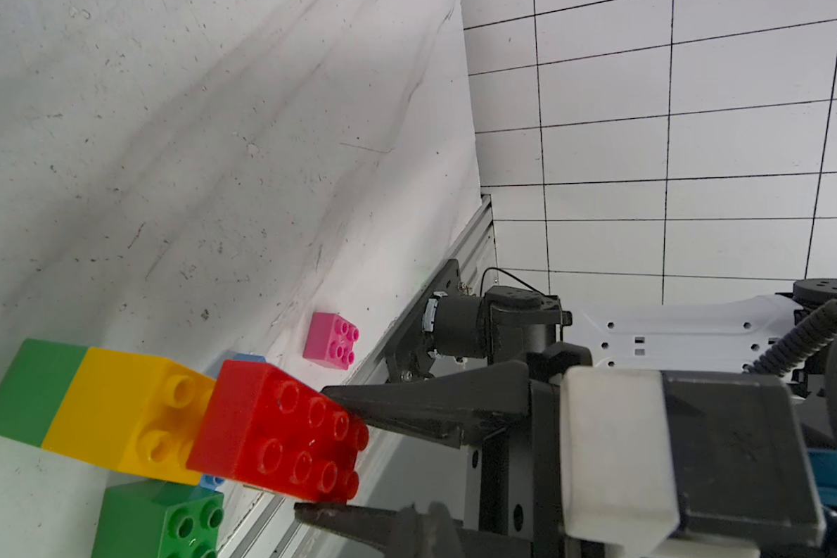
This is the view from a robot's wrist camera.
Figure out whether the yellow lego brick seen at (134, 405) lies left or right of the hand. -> left
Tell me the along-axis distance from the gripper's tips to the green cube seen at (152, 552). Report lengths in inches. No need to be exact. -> 2
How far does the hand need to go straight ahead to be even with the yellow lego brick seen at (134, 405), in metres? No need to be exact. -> 0.04
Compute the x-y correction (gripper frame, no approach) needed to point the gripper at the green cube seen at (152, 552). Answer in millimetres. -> left: 99, down: 93
